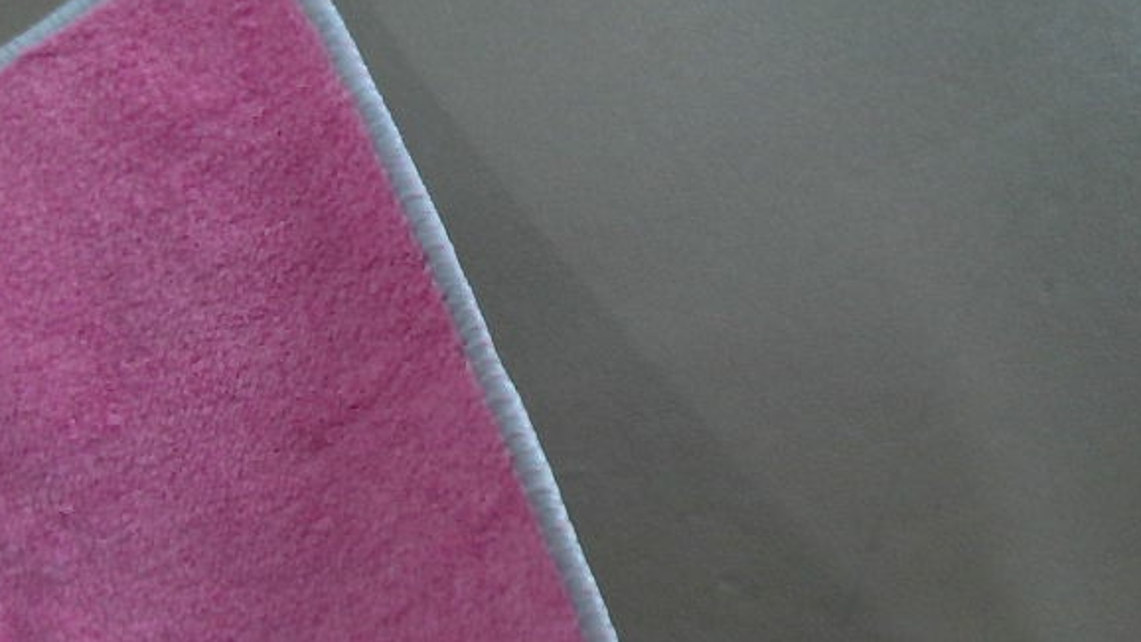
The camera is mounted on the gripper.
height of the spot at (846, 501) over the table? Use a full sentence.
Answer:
Relative to the table, the height of the spot at (846, 501) is 0 mm.
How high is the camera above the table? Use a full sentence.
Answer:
The camera is 200 mm above the table.
